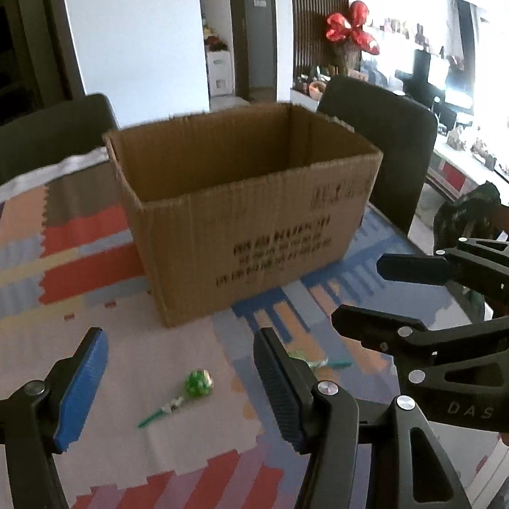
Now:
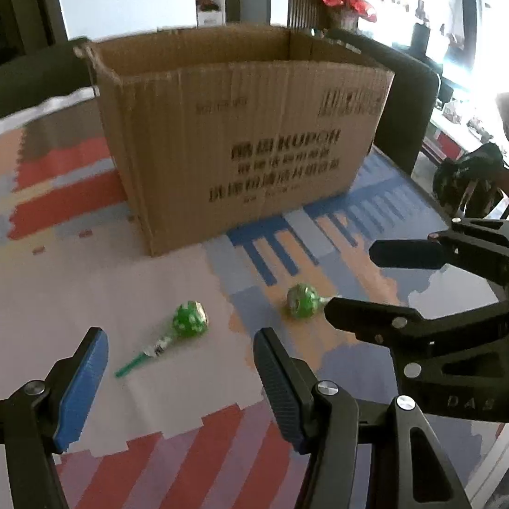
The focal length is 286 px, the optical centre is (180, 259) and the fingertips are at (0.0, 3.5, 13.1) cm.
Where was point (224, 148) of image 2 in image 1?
[227, 248]
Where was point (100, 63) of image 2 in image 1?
[122, 175]
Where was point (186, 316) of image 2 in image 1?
[195, 381]
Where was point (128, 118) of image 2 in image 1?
[148, 233]
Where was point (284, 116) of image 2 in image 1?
[279, 216]
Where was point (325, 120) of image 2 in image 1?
[316, 211]
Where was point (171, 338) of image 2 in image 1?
[183, 398]
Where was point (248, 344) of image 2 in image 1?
[246, 401]
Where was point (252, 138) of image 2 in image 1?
[251, 237]
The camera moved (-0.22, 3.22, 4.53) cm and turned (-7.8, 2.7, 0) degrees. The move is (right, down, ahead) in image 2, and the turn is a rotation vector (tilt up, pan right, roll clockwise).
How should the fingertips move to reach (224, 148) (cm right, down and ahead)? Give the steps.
In image 1: (227, 248)
Lens distortion: too large to triangulate
Estimated depth ~ 17.1 cm
Right of the camera ~ 2.8 cm
Down from the camera ~ -7.1 cm
Offset = (right, down, depth) - fingertips = (2.8, -7.1, 17.1) - (0.0, 3.5, 13.1) = (2.8, -10.6, 4.0) cm
If I closed now, would that point be between the fingertips? no
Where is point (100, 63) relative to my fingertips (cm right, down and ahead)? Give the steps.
In image 1: (122, 175)
Lens distortion: too large to triangulate
Estimated depth ~ 14.5 cm
Right of the camera ~ -5.1 cm
Down from the camera ~ -12.5 cm
Offset = (right, down, depth) - fingertips = (-5.1, -12.5, 14.5) - (0.0, 3.5, 13.1) = (-5.1, -16.0, 1.4) cm
If I closed now, would that point be between the fingertips? no
